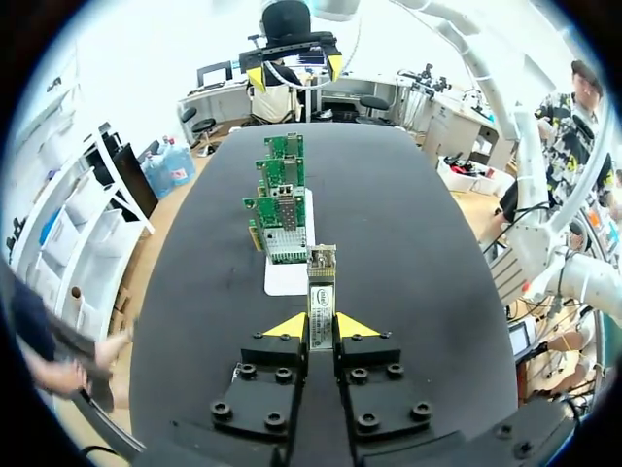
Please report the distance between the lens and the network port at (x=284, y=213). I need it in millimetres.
207 millimetres
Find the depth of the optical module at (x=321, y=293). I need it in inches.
4.4 inches
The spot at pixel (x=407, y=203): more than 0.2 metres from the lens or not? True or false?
True
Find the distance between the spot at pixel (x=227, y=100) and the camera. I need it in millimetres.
2335 millimetres
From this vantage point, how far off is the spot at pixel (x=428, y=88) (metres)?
1.482 metres
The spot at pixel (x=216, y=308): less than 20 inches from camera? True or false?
True
